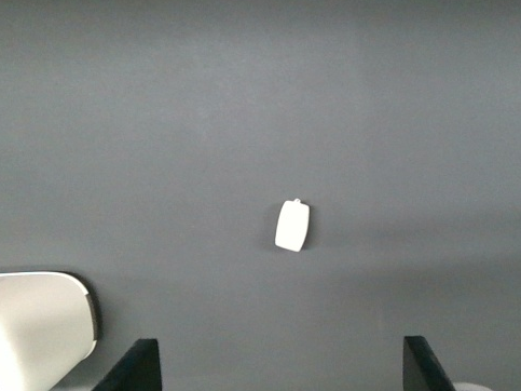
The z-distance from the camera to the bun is 559 mm.
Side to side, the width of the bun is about 43 mm.
